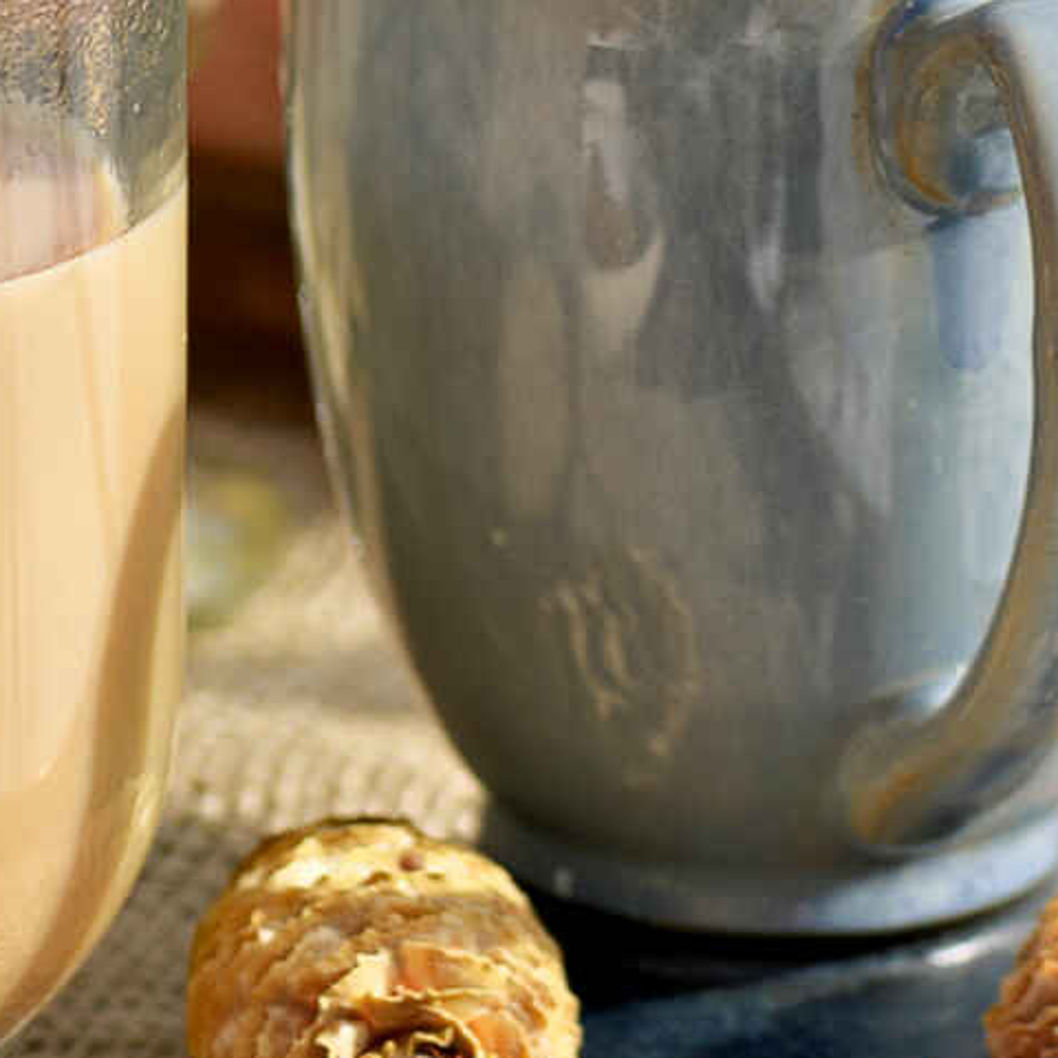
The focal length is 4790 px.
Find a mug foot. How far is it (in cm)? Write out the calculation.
Position in the image: (783, 884)
Opposite edges: (483, 849), (1048, 876)
Apparent size = √((1048 − 483)² + (876 − 849)²) = 566 px
Real size ≈ 5.0 cm
Distance = focal length × real size ÷ apparent size = 4790 × 5.0 ÷ 566 = 42.3 cm
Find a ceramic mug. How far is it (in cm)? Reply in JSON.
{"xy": [781, 201], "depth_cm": 39.4}
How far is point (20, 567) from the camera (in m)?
0.373
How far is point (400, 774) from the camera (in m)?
0.466
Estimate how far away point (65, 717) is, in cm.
38.2
